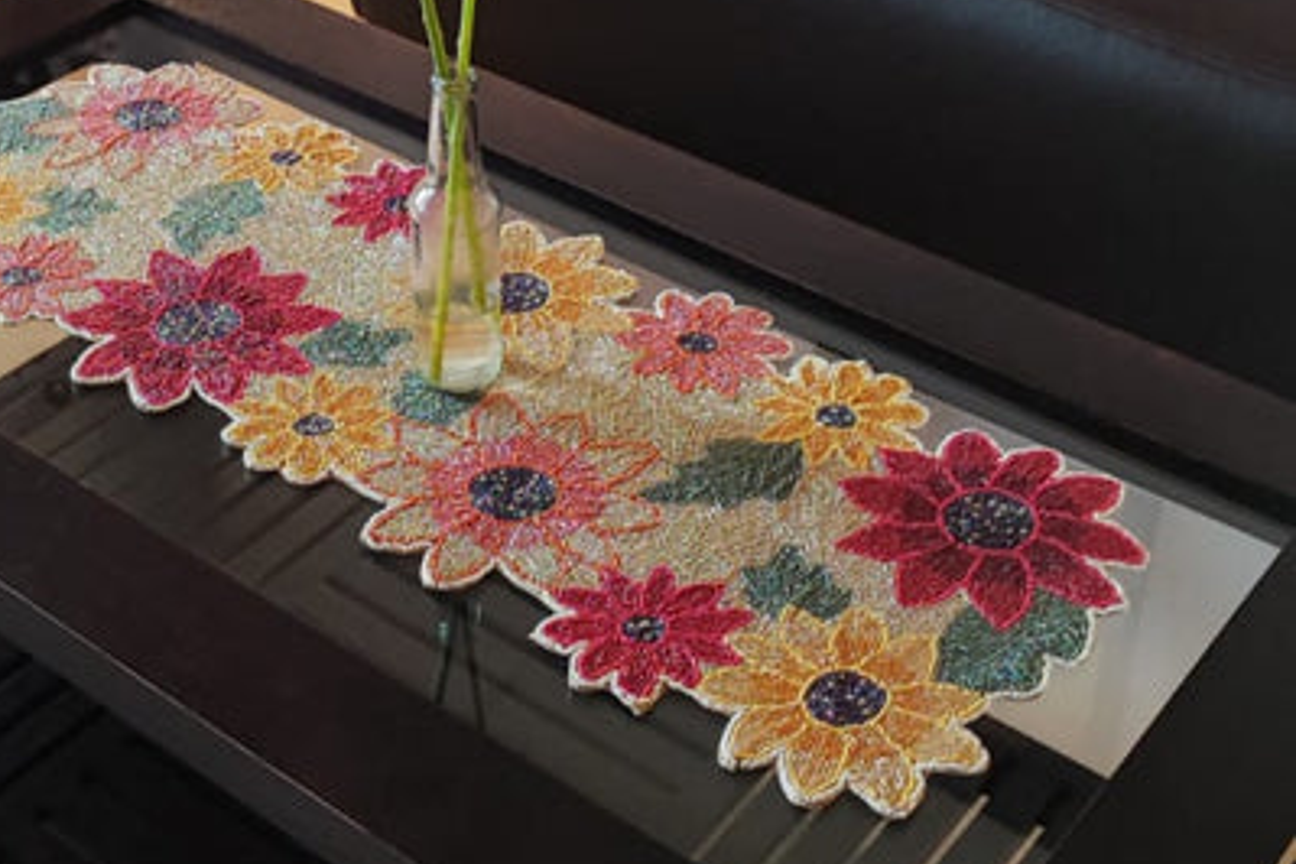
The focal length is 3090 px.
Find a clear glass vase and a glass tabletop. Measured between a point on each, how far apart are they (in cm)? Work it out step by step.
Clear glass vase: at (456, 248), depth ≈ 186.3 cm
Glass tabletop: at (495, 625), depth ≈ 173.5 cm
Gap in the image plane ≈ 20.5 cm
Depth gap = 186.3 − 173.5 = 12.8 cm
Straight-line distance = √(gap in the image plane² + depth gap²) = √(20.5² + 12.8²) = 24.2 cm
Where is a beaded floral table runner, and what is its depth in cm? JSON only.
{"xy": [563, 453], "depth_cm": 184.2}
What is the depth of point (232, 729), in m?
1.630
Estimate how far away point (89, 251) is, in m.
2.027
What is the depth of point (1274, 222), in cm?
229.5
